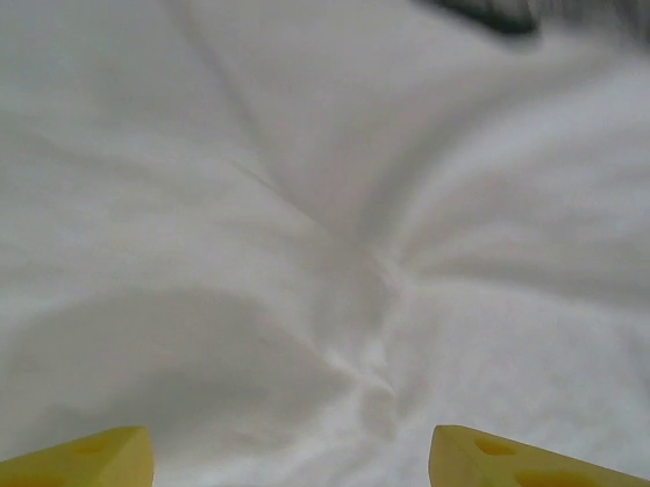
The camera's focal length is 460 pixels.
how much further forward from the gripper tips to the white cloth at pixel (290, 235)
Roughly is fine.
0.12m

